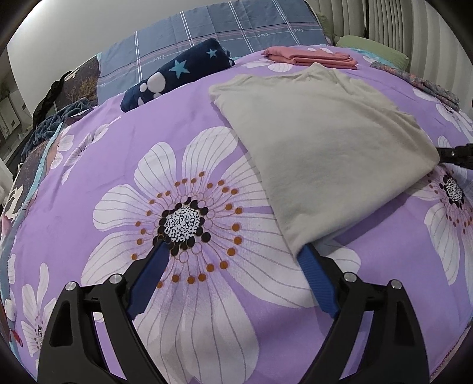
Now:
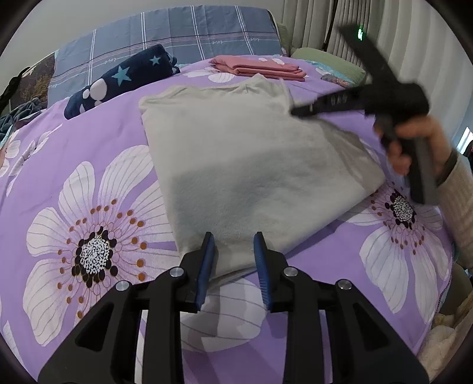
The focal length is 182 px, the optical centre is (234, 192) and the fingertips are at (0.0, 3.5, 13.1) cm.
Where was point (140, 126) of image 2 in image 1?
[214, 111]
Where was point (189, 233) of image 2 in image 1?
[282, 199]
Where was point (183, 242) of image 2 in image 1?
[277, 207]
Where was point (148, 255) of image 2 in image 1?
[244, 219]
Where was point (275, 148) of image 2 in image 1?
[346, 126]
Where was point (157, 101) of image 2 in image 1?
[226, 88]
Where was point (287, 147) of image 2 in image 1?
[357, 125]
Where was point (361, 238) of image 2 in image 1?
[424, 209]
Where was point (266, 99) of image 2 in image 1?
[329, 85]
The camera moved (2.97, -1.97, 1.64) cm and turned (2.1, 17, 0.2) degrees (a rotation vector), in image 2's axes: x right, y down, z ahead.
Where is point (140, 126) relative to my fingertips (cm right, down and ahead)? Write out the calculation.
In image 1: (214, 111)
Lens distortion: too large to triangulate
Depth ≈ 21.3 cm
Right of the camera ≈ -12.8 cm
Down from the camera ≈ -8.9 cm
From the fingertips = (right, down, depth) − fingertips = (-12.8, -8.9, 21.3) − (0.0, 3.5, 13.1) = (-12.8, -12.4, 8.2) cm
Is that point where the fingertips would close? no
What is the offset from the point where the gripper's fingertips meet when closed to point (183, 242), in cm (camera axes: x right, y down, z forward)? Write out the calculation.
In image 1: (277, 207)
Lens distortion: too large to triangulate
Depth ≈ 11.4 cm
Right of the camera ≈ -3.4 cm
Down from the camera ≈ 3.4 cm
From the fingertips = (right, down, depth) − fingertips = (-3.4, 3.4, 11.4) − (0.0, 3.5, 13.1) = (-3.4, -0.1, -1.7) cm
Is that point where the fingertips would close? maybe
